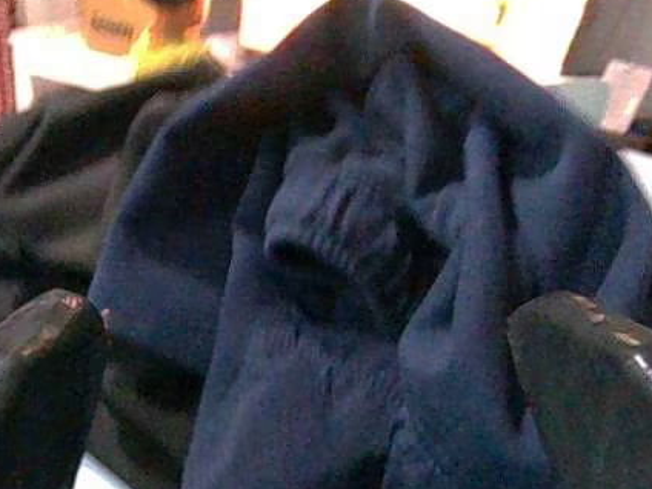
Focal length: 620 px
the depth at the spot at pixel (116, 163)?
Answer: It's 249 millimeters away.
What's the straight distance from the spot at pixel (482, 125) over to the spot at pixel (40, 305)?
Answer: About 150 millimeters apart.
Could you estimate how far the spot at pixel (328, 359) is from the camera?
Answer: Depth: 180 millimeters.
Which has the larger distance to the camera, the spot at pixel (351, 182) or the spot at pixel (40, 305)?
Answer: The spot at pixel (351, 182) is further away.
How far from the camera would you say the spot at pixel (375, 93) is?
Answer: I'd say 223 millimeters.
What's the depth to the spot at pixel (482, 125)?
Answer: Estimated at 198 millimeters.
I want to know how far the spot at pixel (191, 206) is from the camera.
Answer: Around 217 millimeters.
